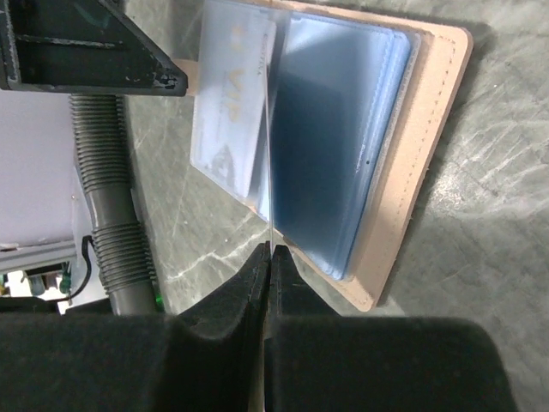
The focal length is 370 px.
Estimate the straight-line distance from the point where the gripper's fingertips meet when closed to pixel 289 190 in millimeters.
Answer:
31

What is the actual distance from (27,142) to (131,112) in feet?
0.982

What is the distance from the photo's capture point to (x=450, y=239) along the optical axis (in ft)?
0.391

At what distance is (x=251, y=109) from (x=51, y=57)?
107 millimetres

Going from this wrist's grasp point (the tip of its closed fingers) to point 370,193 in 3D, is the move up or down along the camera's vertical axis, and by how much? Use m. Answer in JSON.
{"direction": "up", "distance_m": 0.022}

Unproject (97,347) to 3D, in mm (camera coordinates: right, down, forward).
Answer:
(-15, 12, 32)

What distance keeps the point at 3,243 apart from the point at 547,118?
84.8 centimetres

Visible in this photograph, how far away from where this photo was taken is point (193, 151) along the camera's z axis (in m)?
0.230

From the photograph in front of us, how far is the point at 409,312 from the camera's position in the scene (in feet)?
0.447

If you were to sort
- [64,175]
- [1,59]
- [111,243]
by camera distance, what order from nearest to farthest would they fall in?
[1,59] < [111,243] < [64,175]

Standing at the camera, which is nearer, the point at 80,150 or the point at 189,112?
the point at 189,112

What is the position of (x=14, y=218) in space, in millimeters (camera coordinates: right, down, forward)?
(-460, 22, 669)

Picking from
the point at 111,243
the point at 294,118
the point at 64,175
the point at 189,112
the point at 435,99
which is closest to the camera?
the point at 435,99

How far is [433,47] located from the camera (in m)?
0.107

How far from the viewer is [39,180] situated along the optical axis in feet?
2.063

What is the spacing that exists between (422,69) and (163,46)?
0.226 m

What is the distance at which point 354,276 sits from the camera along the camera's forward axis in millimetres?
150

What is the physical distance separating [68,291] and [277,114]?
37.14 inches

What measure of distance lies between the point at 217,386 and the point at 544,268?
0.309 ft

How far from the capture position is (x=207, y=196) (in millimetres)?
256

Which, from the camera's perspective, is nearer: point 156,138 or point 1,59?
point 1,59

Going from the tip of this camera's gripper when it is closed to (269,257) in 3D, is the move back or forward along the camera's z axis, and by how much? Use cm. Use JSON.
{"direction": "back", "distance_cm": 2.5}

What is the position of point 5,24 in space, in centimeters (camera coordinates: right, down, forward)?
(-12.3, -8.3, 17.3)

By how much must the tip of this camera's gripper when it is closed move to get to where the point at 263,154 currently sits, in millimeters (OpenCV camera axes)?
(-4, -43, 28)

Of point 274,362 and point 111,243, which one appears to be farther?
point 111,243

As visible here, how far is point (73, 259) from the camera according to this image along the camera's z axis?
2.592 ft

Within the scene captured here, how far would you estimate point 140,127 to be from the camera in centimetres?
34.8
